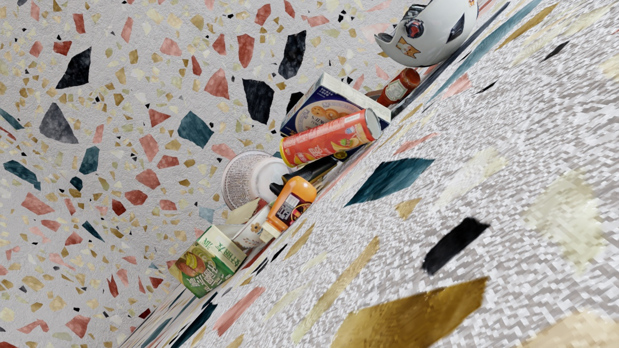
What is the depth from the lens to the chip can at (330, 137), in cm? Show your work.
Edge pixels: (280, 156), (379, 120)
Physical size across the line of sight ≈ 22.4 cm
Apparent size = sqrt((379 - 280)^2 + (156 - 120)^2) = 105 px
Focal length ≈ 440 px
Depth = focal length * physical size / apparent size = 440 * 22.4 / 105 = 93.9 cm
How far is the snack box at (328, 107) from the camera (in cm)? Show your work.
Edge pixels: (280, 124), (391, 116)
Physical size across the line of sight ≈ 24.6 cm
Apparent size = sqrt((391 - 280)^2 + (124 - 116)^2) = 111 px
Depth = focal length * physical size / apparent size = 440 * 24.6 / 111 = 97.5 cm
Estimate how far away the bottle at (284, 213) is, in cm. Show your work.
Edge pixels: (309, 183), (260, 237)
Physical size across the line of sight ≈ 14.9 cm
Apparent size = sqrt((309 - 260)^2 + (237 - 183)^2) = 73 px
Depth = focal length * physical size / apparent size = 440 * 14.9 / 73 = 89.8 cm
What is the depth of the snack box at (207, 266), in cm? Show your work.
Edge pixels: (231, 240), (185, 287)
Physical size across the line of sight ≈ 16.1 cm
Apparent size = sqrt((231 - 185)^2 + (287 - 240)^2) = 66 px
Depth = focal length * physical size / apparent size = 440 * 16.1 / 66 = 107.3 cm
